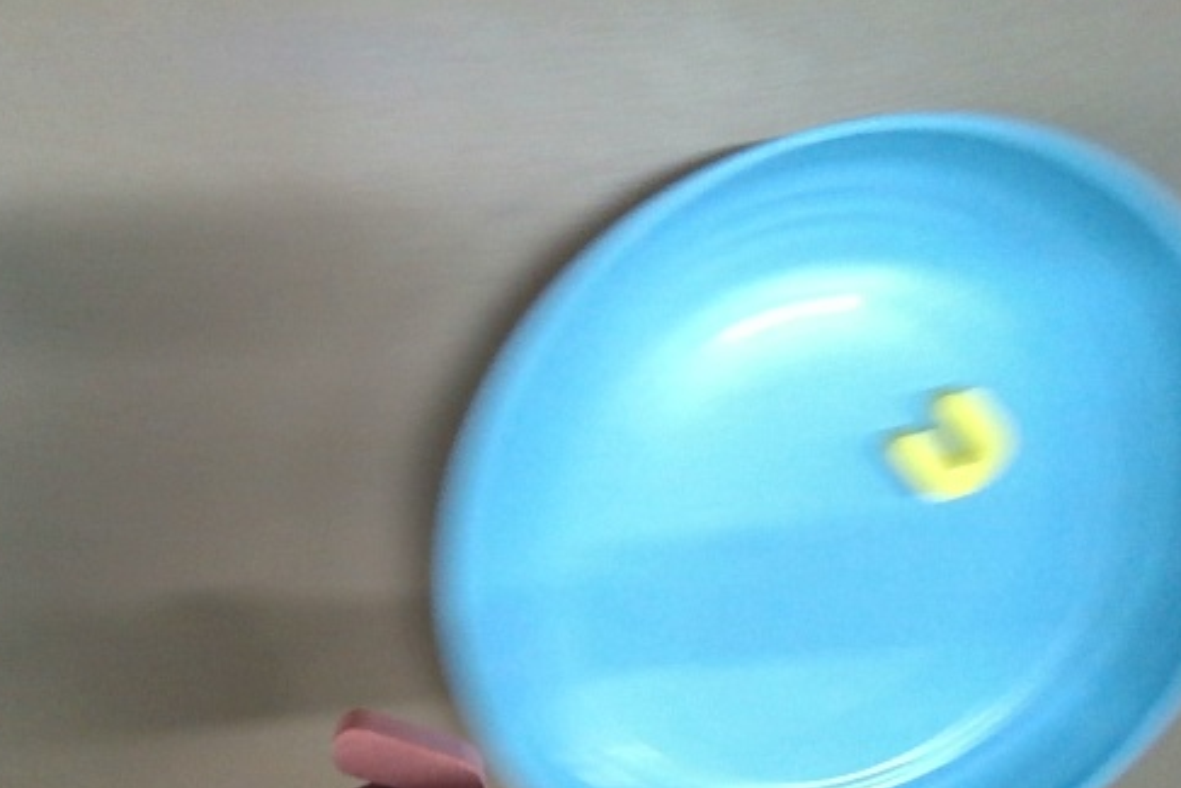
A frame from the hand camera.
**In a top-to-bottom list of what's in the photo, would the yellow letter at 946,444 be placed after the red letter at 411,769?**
no

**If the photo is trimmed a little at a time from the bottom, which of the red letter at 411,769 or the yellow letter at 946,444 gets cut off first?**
the red letter

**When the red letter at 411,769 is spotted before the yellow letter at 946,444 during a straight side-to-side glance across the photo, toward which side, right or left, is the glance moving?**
right

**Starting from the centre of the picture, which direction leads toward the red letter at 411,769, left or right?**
left

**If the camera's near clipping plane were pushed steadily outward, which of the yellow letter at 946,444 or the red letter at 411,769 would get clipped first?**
the red letter

